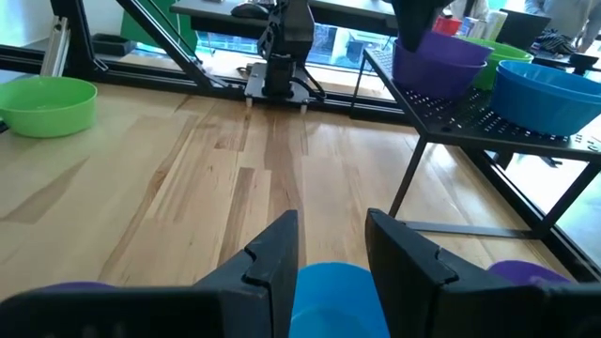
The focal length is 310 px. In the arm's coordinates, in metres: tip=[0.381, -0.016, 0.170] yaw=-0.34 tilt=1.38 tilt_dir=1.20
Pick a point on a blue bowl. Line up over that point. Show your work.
Blue bowl: pixel (547, 92)
Where the gripper would land: below the image
Offset right in the image ≈ 0.239 m
Offset up in the image ≈ 0.222 m
Image right, in the arm's axes = (cos(yaw), sin(yaw)) = (cos(-0.34), sin(-0.34)) = (0.943, -0.333)
Image up, in the arm's axes = (-sin(yaw), cos(yaw)) = (0.333, 0.943)
Move = offset right × image right + offset up × image up = 0.239 × (0.943, -0.333) + 0.222 × (0.333, 0.943) = (0.299, 0.130) m
Target = tip + move = (0.381, -0.016) + (0.299, 0.130) = (0.680, 0.114) m
Length of the move = √(0.299² + 0.130²) = 0.326 m
Lined up already (within 0.02 m)? 0.326 ≥ 0.02, so no
